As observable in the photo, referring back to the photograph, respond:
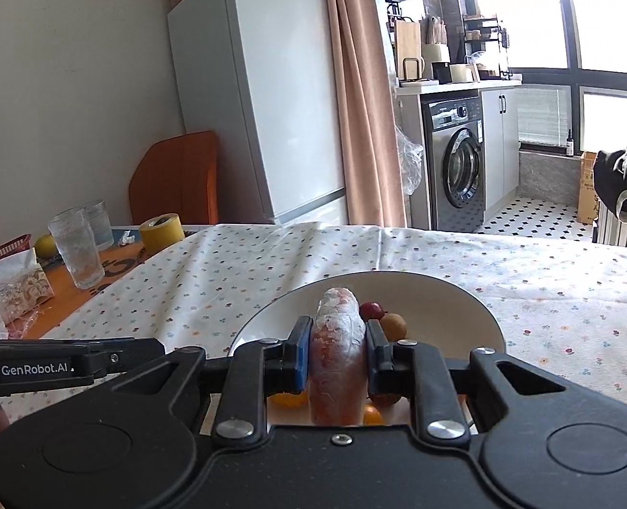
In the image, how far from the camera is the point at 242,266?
0.493m

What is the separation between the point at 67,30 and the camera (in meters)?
0.917

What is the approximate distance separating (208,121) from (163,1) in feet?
2.078

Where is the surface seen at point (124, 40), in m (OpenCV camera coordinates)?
(-0.772, -0.830, 1.091)

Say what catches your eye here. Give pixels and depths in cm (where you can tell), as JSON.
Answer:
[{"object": "red fruit", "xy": [372, 309], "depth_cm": 31.1}, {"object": "yellow tape roll", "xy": [161, 232], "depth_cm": 58.9}, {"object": "bowl", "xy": [457, 303], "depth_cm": 28.2}, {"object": "large pink pomelo segment", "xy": [337, 354], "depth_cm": 11.0}, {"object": "brown fruit", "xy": [393, 326], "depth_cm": 28.6}, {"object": "tissue pack", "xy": [16, 281]}]

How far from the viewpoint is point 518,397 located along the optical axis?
0.061 metres

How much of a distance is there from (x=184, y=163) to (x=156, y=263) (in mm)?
779

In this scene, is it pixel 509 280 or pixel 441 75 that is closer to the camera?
pixel 509 280

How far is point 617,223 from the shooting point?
826 millimetres

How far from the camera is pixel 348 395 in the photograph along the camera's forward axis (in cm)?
10.5

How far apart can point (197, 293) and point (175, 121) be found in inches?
45.89

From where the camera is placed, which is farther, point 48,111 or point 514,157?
point 514,157

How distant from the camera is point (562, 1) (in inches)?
61.53

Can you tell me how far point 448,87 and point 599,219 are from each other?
98.2cm

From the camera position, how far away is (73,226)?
1.586 feet

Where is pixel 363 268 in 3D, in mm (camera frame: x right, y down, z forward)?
(60, 17, 434)

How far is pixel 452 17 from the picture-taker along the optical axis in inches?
86.54

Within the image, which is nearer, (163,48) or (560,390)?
(560,390)
